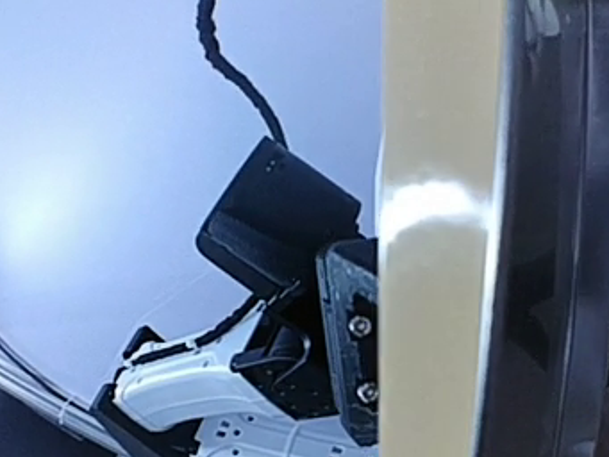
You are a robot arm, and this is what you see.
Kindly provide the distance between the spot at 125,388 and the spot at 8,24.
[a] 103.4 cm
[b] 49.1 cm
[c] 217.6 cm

b

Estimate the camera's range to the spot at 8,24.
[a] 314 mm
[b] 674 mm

b

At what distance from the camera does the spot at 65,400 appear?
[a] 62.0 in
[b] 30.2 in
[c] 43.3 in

b

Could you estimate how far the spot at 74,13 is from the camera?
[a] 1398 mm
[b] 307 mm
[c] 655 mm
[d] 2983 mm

c

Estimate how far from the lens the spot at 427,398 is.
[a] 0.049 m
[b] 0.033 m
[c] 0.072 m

a

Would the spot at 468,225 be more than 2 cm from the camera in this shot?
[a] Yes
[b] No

a

